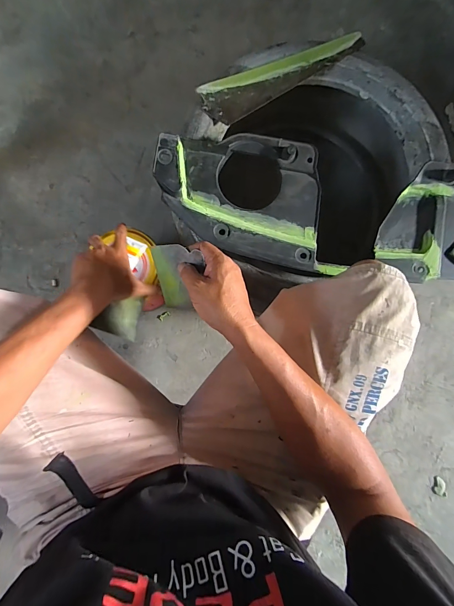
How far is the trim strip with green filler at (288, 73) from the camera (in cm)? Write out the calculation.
Endpoints: (202, 103), (362, 43)
Physical size ≈ 33.5 cm
Size in the image = √((362 - 202)² + (103 - 43)²) = 171 px
Focal length ≈ 310 px
Distance = focal length × physical size / size in the image = 310 × 33.5 / 171 = 60.7 cm
